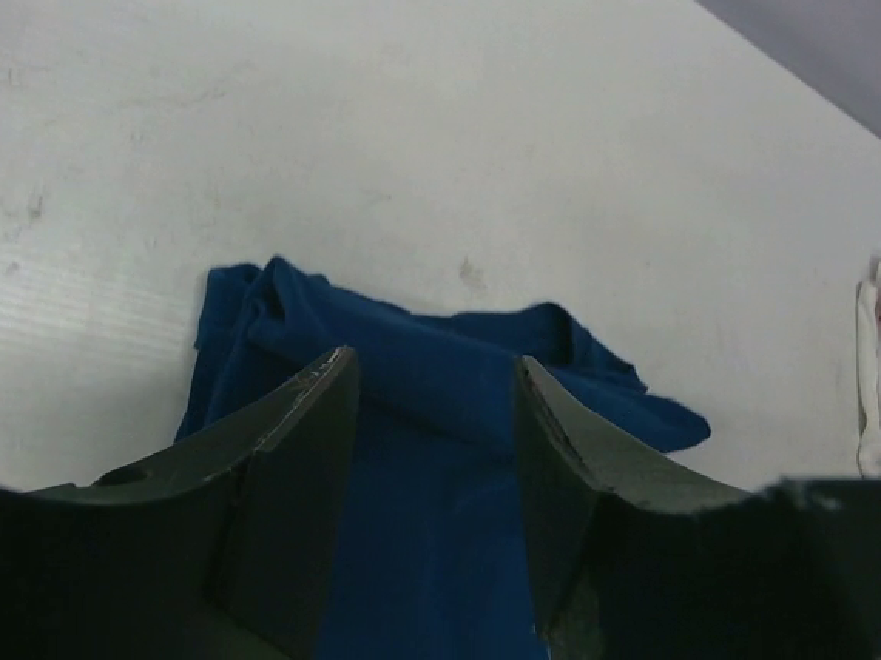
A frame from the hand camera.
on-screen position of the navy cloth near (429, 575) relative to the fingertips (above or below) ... below
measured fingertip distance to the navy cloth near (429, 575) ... 17 centimeters
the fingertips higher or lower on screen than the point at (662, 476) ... higher
